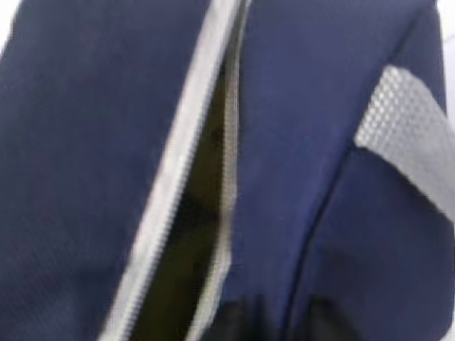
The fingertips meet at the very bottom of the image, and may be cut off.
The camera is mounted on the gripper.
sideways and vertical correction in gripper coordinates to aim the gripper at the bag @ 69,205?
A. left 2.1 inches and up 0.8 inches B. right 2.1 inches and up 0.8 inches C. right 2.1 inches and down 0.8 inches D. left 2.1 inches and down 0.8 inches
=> A.
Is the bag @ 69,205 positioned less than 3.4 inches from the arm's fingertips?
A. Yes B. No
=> A.
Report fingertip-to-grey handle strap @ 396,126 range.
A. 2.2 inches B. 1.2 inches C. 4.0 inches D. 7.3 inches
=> A.
